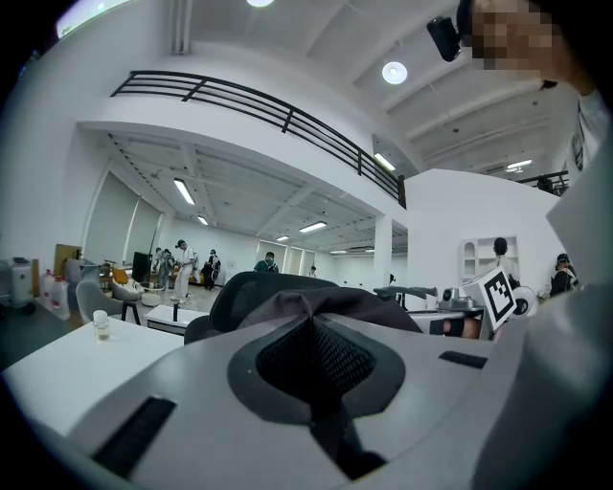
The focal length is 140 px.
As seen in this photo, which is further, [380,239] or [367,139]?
[367,139]

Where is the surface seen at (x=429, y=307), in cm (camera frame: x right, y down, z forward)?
(187.6, 97.5, 172.9)

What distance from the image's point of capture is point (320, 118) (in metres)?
2.318

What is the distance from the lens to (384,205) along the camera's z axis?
8.208 ft

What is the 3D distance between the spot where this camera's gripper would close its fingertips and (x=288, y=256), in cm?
479.3

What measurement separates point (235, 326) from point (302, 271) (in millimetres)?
4463

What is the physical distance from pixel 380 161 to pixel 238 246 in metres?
6.562

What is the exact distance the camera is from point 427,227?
2.585m

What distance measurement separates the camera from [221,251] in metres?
4.949

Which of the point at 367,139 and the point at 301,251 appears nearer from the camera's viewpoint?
the point at 367,139

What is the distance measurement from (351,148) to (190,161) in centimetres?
287.6

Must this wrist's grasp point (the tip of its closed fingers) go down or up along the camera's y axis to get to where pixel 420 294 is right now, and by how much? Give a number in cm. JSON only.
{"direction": "down", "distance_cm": 59.2}

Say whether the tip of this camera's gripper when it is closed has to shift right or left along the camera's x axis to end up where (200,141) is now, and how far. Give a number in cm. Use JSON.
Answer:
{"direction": "left", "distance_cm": 120.6}

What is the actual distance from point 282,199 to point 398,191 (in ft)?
9.694

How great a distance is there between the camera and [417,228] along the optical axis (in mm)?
2771

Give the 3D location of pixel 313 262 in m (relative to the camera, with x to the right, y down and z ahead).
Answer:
(0.217, 0.631, 4.940)

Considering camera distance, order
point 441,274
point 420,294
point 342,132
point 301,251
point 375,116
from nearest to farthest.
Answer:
point 420,294
point 441,274
point 342,132
point 375,116
point 301,251

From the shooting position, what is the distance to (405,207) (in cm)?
311.2

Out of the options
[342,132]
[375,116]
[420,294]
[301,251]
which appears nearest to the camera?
[420,294]

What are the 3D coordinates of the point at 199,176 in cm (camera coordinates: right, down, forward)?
(-200.5, -126.9, 218.9)

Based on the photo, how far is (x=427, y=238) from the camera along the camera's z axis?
254.9 centimetres

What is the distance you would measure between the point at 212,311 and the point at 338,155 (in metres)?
2.852

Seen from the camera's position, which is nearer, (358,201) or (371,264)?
(358,201)

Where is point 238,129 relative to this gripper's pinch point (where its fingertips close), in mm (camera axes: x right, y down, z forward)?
(-800, -1369, 1195)

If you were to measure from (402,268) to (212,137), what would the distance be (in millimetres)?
5919

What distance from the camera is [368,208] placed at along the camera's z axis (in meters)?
2.388

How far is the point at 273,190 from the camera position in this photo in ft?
9.064
